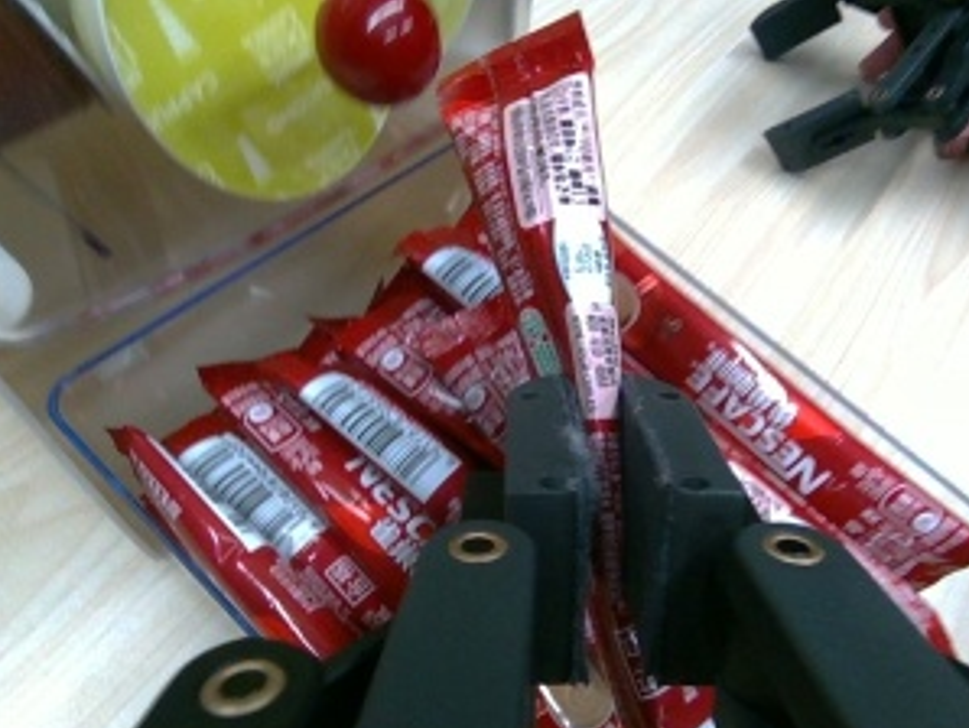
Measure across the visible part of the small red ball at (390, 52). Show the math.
Actual span ≈ 1.7 cm
Opposite edges: (320, 52), (440, 52)
Apparent span = 440 − 320 = 120 px
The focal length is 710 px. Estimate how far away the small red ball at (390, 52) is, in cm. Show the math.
Distance from the camera = focal length × actual span / apparent span = 710 × 1.7 / 120 = 10.1 cm
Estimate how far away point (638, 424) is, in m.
0.091
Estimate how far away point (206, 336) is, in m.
0.143
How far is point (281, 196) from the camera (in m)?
0.121
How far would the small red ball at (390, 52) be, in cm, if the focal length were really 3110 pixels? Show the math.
Distance from the camera = focal length × actual span / apparent span = 3110 × 1.7 / 120 = 44.1 cm
